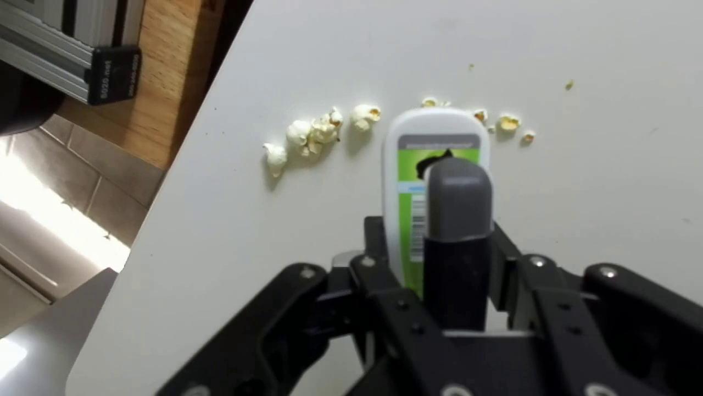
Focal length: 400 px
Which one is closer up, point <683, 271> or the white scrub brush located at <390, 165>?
The white scrub brush located at <390, 165> sits closer.

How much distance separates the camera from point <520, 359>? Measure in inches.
Approximately 3in.

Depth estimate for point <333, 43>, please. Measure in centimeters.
Somewhere near 25cm.

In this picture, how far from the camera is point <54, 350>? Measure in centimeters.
About 101cm from the camera.

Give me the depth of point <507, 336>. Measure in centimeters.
That's 10cm.

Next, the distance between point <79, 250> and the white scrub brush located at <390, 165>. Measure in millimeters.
approx 1596mm

